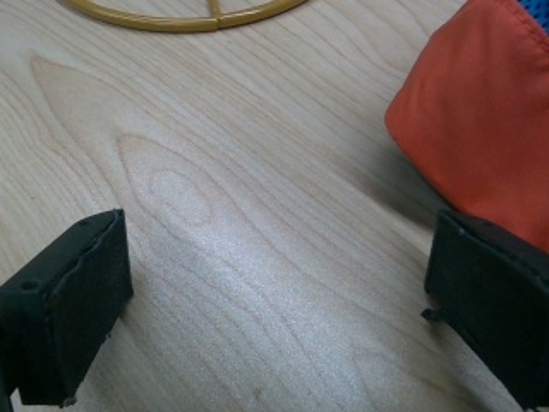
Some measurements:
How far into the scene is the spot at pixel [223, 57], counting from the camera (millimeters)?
About 144 mm from the camera.

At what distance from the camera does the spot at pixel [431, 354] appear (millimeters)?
Estimated at 96 mm.

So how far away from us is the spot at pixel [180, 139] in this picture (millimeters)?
Depth: 124 mm.

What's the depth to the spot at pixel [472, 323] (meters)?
It's 0.08 m away.

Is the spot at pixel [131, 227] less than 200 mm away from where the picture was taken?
Yes.

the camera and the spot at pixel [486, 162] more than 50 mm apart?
Yes.

